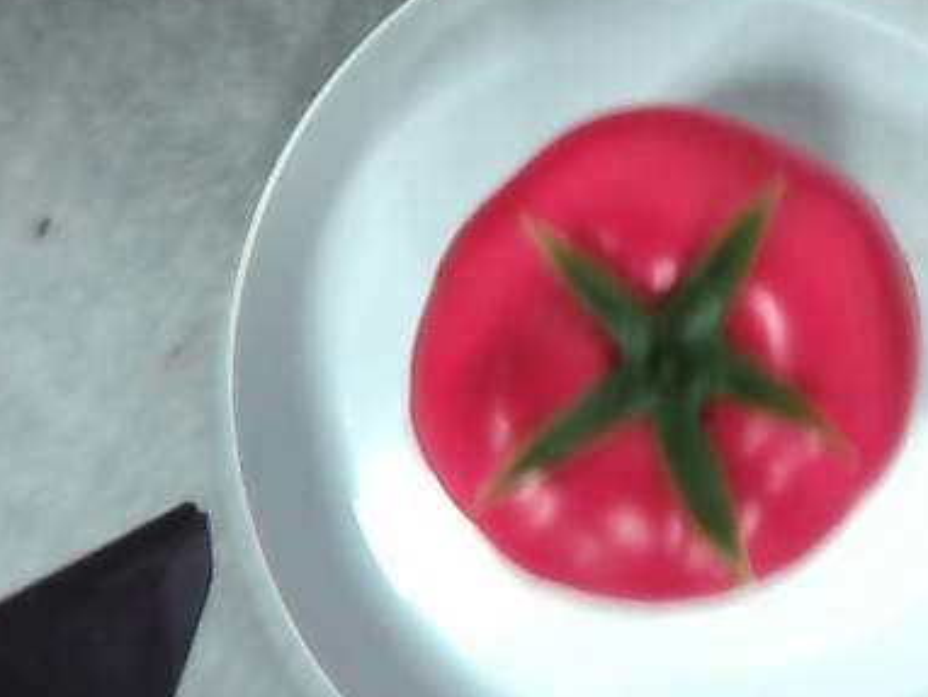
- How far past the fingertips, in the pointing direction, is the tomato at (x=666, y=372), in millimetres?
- 39 mm ahead.
